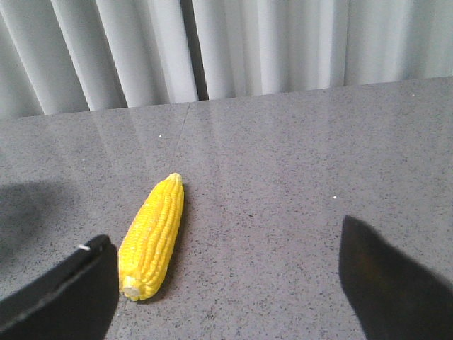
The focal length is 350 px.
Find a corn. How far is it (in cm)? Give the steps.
Pixel: (152, 237)
Opposite edges: (129, 228), (175, 243)
Size in pixels = √((175 − 129)² + (243 − 228)²) = 48 px
Actual size ≈ 5.0 cm
Depth = focal length × actual size ÷ size in pixels = 350 × 5.0 ÷ 48 = 36.5 cm
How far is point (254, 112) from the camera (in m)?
0.654
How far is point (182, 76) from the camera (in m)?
0.726
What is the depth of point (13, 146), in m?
0.656
